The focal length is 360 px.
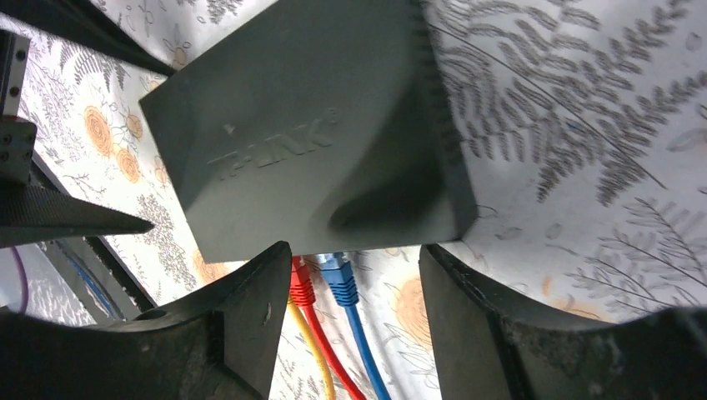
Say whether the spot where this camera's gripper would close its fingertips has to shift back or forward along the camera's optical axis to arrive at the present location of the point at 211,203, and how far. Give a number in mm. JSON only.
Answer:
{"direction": "forward", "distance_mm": 40}

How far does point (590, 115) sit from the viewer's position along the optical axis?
4.42 inches

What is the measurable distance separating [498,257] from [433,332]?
43 millimetres

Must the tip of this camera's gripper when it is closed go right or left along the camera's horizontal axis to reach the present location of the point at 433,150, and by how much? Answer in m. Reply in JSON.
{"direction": "right", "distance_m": 0.025}

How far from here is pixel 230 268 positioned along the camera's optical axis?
0.812ft

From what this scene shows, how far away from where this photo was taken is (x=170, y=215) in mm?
267

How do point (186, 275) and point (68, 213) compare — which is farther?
point (186, 275)

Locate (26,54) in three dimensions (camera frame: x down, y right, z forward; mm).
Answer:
(-81, -179, 194)

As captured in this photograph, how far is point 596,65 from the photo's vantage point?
0.107m

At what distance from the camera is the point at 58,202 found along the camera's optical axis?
0.204m

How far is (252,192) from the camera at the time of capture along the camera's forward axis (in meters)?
0.169

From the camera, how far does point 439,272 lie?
111 mm

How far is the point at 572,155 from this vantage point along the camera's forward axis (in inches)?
4.67

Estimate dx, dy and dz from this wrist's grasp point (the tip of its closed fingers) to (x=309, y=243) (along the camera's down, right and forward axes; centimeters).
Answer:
(-0.1, -2.0, 1.1)

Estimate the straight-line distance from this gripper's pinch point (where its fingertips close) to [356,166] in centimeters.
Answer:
3.6

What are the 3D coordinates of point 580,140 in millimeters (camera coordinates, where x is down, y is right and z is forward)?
(-21, 73, 116)

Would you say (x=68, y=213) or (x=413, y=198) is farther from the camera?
(x=68, y=213)

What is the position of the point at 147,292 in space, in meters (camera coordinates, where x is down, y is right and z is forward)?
(0.082, -0.194, 0.332)

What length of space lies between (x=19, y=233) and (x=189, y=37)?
0.427ft

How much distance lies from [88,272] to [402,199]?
41.7 cm

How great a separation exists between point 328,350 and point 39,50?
0.334m

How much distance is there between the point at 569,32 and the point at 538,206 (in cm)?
5.7

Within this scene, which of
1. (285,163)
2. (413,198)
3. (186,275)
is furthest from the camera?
(186,275)

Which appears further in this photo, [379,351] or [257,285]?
[379,351]

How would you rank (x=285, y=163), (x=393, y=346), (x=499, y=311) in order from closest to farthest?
1. (x=499, y=311)
2. (x=285, y=163)
3. (x=393, y=346)

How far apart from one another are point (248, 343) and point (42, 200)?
0.188 m

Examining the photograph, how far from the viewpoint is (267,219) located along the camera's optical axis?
17.0 cm
